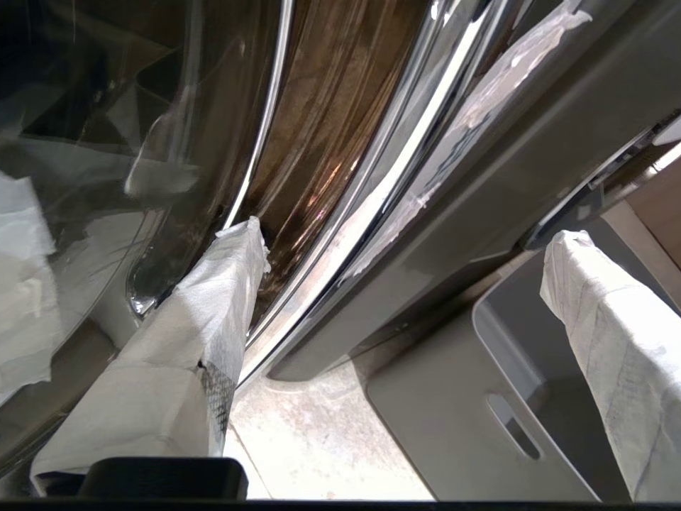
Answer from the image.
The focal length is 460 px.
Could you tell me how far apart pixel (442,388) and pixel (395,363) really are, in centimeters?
10.9 cm or so.
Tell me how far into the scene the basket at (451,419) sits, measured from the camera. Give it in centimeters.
I'd say 55.1 cm.
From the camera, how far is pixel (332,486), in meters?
Looks like 0.635 m.
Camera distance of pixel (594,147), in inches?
That's 10.1 in.
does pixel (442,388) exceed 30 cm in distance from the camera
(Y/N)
Y
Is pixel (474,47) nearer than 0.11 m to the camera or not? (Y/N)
Y
